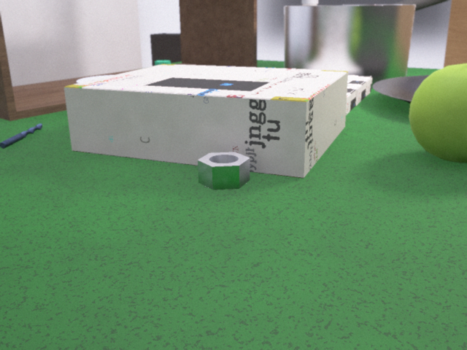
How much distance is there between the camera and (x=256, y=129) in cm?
35.8

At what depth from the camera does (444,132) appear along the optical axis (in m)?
0.357

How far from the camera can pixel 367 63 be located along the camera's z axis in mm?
706

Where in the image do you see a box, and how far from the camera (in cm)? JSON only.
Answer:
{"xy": [211, 114], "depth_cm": 36.8}

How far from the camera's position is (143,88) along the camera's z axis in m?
0.396

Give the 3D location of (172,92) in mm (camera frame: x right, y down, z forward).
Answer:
(-47, -63, 376)

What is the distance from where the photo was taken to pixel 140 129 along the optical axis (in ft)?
1.302

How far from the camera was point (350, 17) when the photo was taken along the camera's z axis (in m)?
0.684

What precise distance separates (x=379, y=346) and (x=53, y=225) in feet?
0.631

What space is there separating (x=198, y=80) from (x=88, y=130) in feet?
0.342

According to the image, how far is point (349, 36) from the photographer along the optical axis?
694mm

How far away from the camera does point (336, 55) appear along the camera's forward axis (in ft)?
2.319

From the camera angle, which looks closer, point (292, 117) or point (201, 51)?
point (292, 117)

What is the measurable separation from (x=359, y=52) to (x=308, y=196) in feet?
1.444

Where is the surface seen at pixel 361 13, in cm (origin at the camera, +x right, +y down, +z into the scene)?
(17.7, -22.4, 68.1)

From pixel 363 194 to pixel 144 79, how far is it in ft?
0.748

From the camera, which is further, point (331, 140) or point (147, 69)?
point (147, 69)

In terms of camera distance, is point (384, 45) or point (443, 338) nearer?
point (443, 338)
